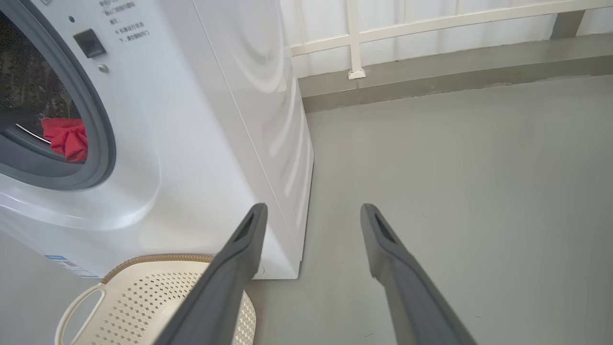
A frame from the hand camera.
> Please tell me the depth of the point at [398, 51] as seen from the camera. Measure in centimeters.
approximately 110.3cm
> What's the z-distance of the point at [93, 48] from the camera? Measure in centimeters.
approximately 21.0cm
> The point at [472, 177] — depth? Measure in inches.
approximately 23.8in
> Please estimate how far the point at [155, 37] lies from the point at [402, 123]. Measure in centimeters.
approximately 83.2cm
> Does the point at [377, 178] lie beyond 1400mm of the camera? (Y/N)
N
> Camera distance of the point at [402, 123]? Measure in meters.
approximately 0.854m
